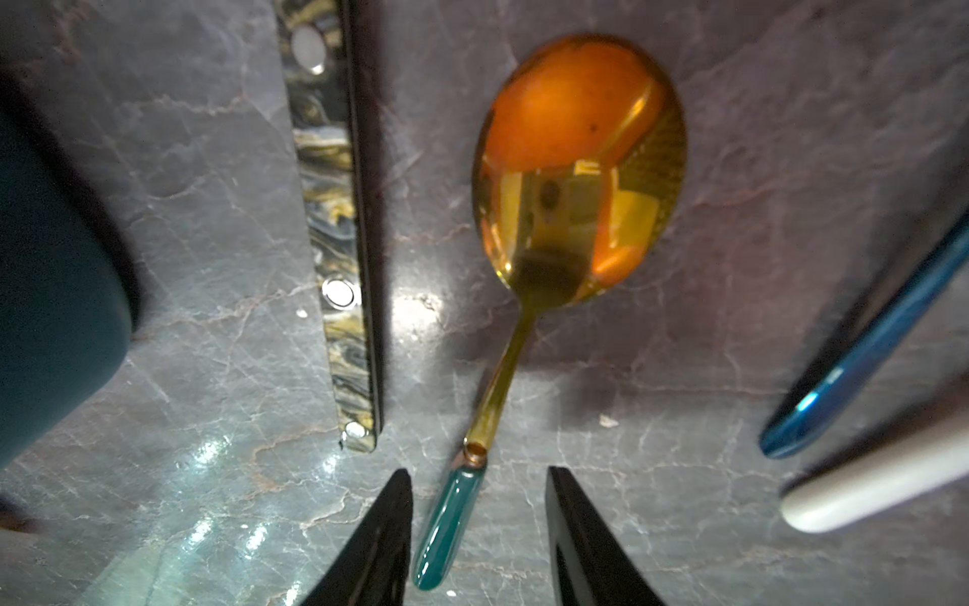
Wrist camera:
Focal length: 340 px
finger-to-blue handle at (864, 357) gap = 10.0 centimetres
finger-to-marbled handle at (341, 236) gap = 7.3 centimetres
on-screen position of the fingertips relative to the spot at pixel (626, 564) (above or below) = above
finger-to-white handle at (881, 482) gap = 11.0 centimetres
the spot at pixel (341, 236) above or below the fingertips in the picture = above
